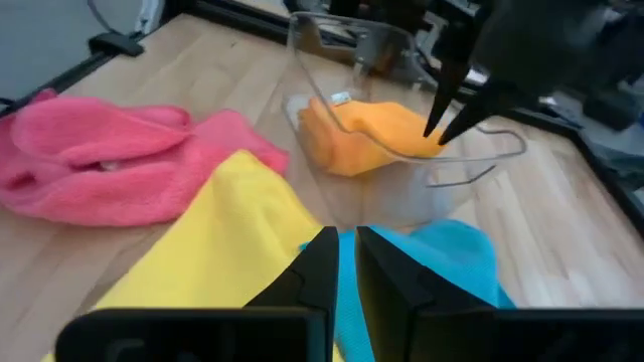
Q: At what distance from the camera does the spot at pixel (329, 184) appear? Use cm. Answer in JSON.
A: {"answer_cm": 34.6}
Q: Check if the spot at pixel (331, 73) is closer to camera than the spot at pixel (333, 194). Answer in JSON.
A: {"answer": false}
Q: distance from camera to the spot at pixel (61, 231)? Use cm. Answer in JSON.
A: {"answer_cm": 23.8}
